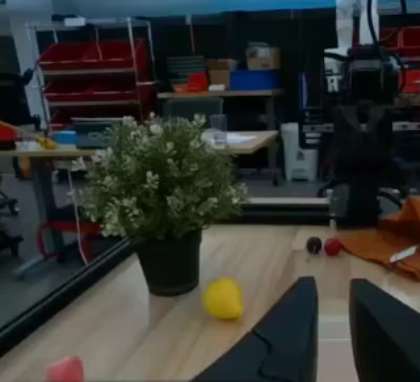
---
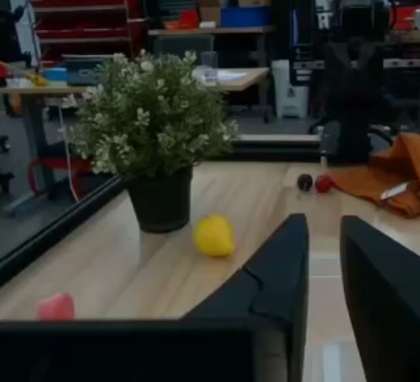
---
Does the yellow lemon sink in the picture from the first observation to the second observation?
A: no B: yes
A
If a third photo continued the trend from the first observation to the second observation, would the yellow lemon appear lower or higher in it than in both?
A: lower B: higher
B
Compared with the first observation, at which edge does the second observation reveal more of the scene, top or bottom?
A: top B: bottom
B
